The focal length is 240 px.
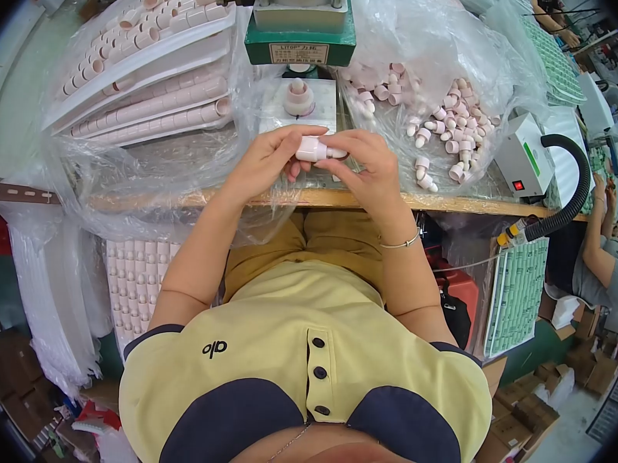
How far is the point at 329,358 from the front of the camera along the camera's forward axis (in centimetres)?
19.8

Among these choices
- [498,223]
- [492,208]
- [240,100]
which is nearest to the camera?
[240,100]

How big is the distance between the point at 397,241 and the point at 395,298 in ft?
0.334

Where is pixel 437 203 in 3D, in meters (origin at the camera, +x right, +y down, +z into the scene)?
(0.234, -0.050, 0.387)

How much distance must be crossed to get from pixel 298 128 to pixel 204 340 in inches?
10.39

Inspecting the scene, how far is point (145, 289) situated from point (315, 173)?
483 millimetres

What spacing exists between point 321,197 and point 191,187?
216mm

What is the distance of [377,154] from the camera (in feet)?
0.789

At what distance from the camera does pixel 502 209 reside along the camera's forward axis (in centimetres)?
39.8

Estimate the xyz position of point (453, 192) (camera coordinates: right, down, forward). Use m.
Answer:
(0.279, -0.076, 0.393)

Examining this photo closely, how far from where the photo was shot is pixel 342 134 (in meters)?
0.255

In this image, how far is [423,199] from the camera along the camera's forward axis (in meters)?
0.384

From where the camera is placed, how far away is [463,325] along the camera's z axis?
1.866ft

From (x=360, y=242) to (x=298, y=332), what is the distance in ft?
0.908

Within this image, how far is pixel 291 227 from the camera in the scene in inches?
19.36

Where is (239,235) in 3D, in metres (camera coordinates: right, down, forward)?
(-0.133, 0.007, 0.439)

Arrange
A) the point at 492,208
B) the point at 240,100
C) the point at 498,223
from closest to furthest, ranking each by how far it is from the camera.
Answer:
the point at 240,100
the point at 492,208
the point at 498,223

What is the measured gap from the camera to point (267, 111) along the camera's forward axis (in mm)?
341

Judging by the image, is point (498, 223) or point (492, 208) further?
point (498, 223)

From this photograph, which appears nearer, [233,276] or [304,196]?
[304,196]

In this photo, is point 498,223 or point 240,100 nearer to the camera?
point 240,100

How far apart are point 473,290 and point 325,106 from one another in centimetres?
70.6

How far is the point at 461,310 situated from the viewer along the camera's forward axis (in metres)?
0.575
